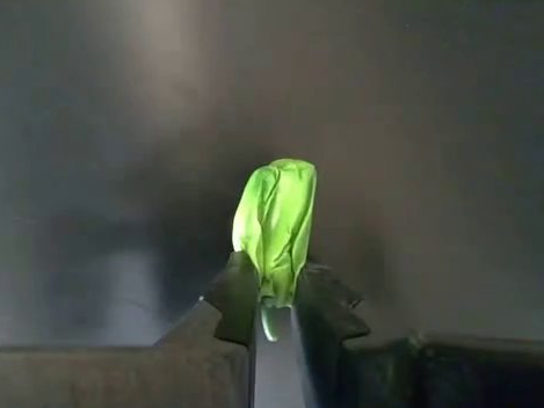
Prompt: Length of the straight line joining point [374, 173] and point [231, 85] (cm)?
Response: That's roughly 5.2 cm.

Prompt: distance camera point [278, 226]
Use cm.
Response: 10.3 cm from the camera.

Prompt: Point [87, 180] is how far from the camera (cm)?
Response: 10.5 cm.

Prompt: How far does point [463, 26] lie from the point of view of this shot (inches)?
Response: 4.9 in.

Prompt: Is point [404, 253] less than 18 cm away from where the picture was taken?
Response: yep

